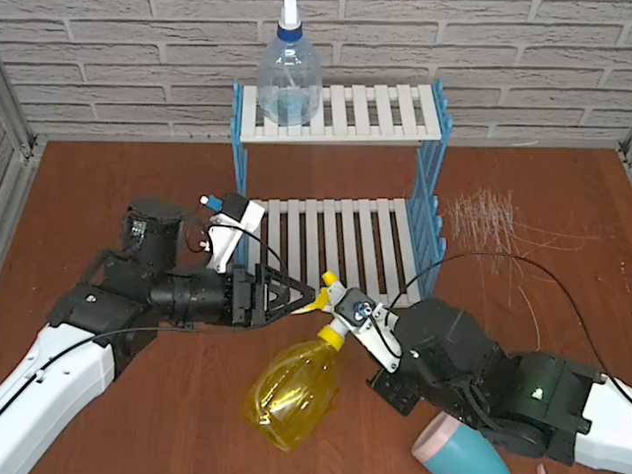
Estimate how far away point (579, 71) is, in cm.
114.8
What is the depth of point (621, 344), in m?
0.972
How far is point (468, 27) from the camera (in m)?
1.077
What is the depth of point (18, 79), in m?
1.162
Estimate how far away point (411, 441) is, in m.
0.856
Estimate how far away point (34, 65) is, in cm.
113.5
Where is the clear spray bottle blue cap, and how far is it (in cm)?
(289, 79), 88.8 cm
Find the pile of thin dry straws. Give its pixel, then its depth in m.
(499, 240), 1.094 m
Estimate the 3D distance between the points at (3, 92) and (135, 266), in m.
0.705
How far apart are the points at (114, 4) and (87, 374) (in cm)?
70.3
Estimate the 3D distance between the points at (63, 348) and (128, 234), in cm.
12.2
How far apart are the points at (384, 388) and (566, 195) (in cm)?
66.7
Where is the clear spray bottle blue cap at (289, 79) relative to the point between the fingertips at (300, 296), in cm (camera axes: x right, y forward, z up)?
-1.5, 15.0, 28.0
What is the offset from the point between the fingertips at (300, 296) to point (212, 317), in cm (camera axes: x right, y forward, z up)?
-9.4, -6.1, -1.4
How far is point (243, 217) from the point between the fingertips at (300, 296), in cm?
11.5
